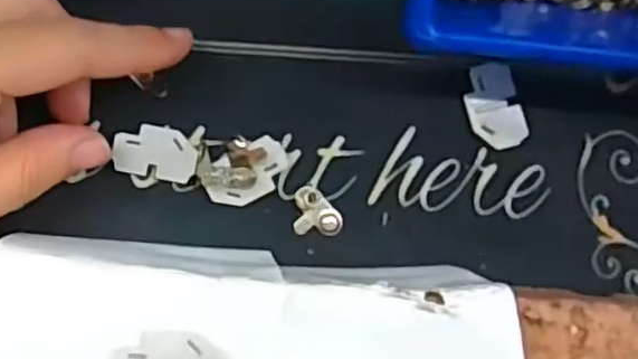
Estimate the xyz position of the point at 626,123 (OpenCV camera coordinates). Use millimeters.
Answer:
(91, -18, 243)

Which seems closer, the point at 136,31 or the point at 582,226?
the point at 136,31

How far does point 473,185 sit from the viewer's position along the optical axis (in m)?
0.233

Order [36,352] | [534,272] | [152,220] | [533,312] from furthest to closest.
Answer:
[534,272], [152,220], [533,312], [36,352]

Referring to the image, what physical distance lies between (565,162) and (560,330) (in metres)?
0.067

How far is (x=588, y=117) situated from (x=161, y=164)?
132 millimetres

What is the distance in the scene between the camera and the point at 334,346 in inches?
6.89

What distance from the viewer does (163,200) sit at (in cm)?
21.3

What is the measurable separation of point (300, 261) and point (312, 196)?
0.80 inches

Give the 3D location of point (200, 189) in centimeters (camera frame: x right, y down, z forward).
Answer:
(-3.7, 0.3, 21.5)

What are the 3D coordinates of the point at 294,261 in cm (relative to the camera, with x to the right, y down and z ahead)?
(-0.9, 2.5, 21.9)

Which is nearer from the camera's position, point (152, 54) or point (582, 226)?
point (152, 54)

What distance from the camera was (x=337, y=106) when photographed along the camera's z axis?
226 mm

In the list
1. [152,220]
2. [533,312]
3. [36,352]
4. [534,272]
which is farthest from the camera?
[534,272]

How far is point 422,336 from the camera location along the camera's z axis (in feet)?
0.585

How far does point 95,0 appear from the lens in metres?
0.221

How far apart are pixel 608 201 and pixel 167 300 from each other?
144 millimetres

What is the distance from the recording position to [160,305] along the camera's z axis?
16.7 centimetres

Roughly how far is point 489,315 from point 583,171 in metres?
0.080

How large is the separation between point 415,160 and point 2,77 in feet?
0.423

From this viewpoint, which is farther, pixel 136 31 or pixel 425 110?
pixel 425 110

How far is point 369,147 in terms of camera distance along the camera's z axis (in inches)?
8.95

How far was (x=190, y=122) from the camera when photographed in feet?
0.709
